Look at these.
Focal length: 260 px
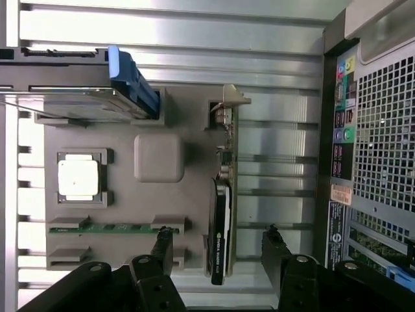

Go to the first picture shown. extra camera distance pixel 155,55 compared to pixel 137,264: 19.3 centimeters
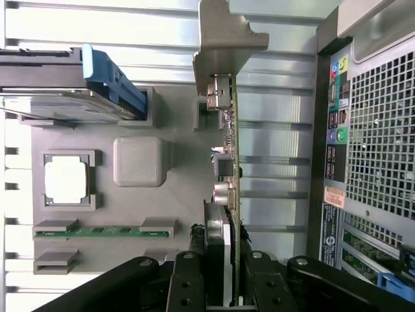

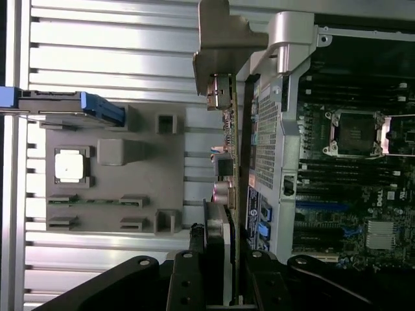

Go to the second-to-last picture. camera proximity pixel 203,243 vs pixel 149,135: pixel 203,243
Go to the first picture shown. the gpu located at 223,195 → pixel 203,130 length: 9.9 centimeters
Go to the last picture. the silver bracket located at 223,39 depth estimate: 9.9 centimeters
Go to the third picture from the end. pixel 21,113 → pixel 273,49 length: 30.1 centimeters
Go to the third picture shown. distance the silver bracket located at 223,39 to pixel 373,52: 27.9 centimeters
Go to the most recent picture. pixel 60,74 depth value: 40.6 centimeters
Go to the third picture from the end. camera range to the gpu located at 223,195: 21.7 centimeters
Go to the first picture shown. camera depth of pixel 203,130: 29.1 centimeters
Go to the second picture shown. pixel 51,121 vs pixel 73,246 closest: pixel 51,121
